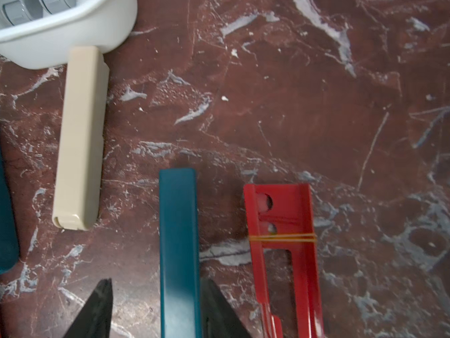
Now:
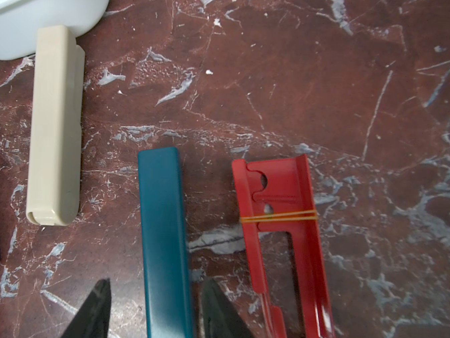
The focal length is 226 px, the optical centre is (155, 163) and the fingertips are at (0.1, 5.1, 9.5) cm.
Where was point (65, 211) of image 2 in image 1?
[88, 217]
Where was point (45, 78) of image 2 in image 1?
[76, 94]
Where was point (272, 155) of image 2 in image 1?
[278, 180]
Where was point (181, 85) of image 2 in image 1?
[198, 107]
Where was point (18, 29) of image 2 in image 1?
[51, 46]
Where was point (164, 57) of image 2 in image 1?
[183, 80]
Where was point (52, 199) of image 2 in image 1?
[78, 206]
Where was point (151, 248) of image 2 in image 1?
[168, 257]
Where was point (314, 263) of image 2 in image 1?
[310, 279]
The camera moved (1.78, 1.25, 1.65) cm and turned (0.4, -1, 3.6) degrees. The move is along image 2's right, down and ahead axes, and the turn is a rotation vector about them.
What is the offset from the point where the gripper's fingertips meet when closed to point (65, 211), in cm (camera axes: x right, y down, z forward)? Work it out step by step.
Same point in image 1: (88, 217)
Lens distortion: small
Without the rotation = (88, 217) rotated by (-0.4, 1, -3.6) degrees = (96, 222)
Disparity in x = 96 - 65 = 31 px
Pixels from centre = 96 - 155 = -59 px
Depth = (focal length · move right - pixels from centre · move ahead) / disparity = (226 · 1.78 - (-59) · 1.65) / 31 = (402.28 - (-97.35)) / 31 = 499.63 / 31 = 16.1 cm
Right of the camera ≈ -6.4 cm
Down from the camera ≈ 3.2 cm
Offset = (right, down, depth) - fingertips = (-6.4, 3.2, 16.1) - (0.1, 5.1, 9.5) = (-6.5, -1.9, 6.6) cm
Would the fingertips close on that exact spot? no
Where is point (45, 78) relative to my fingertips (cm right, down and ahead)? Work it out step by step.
Same point in image 1: (76, 94)
Lens distortion: small
Without the rotation = (76, 94) rotated by (-0.4, 1, -3.6) degrees = (76, 101)
Disparity in x = 76 - 45 = 31 px
Pixels from centre = 76 - 155 = -79 px
Depth = (focal length · move right - pixels from centre · move ahead) / disparity = (226 · 1.78 - (-79) · 1.65) / 31 = (402.28 - (-130.35)) / 31 = 532.63 / 31 = 17.2 cm
Right of the camera ≈ -8.4 cm
Down from the camera ≈ -6.0 cm
Offset = (right, down, depth) - fingertips = (-8.4, -6.0, 17.2) - (0.1, 5.1, 9.5) = (-8.5, -11.1, 7.7) cm
Would the fingertips close on that exact spot? no
